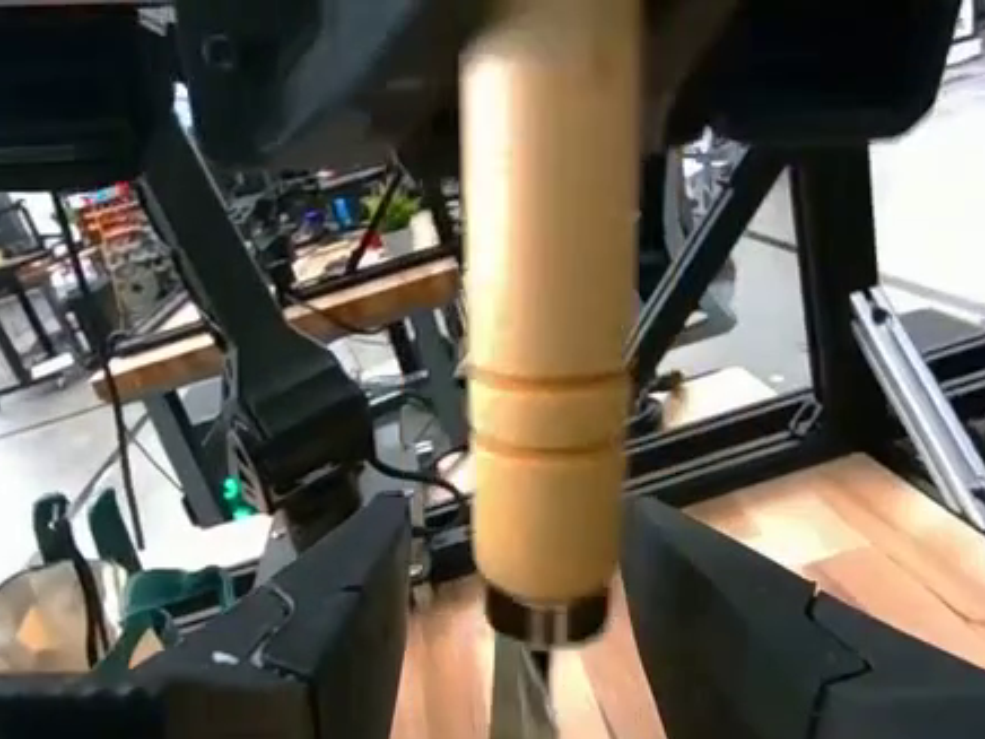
[request] In a straight line, how far is the wooden tool handle located at (552, 59) from the fingertips in cm?
[reply] 6.7 cm
